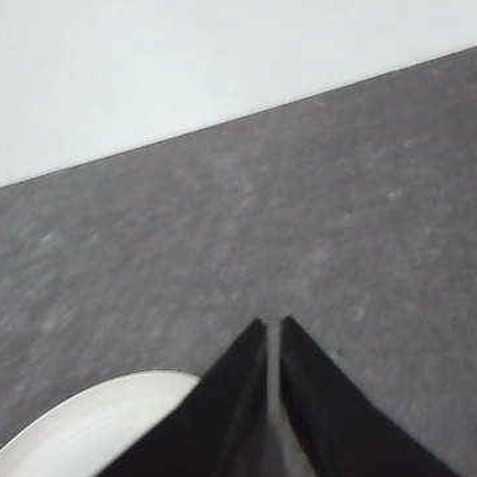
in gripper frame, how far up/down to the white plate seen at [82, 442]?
down 8.5 in
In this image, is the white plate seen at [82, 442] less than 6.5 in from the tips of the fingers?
no
